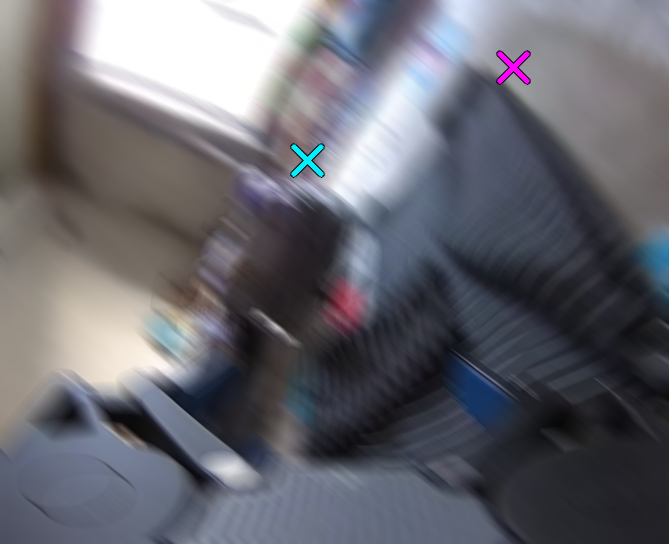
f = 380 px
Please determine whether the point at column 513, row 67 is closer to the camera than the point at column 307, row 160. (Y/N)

Y

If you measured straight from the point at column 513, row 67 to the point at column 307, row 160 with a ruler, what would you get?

around 125.7 cm

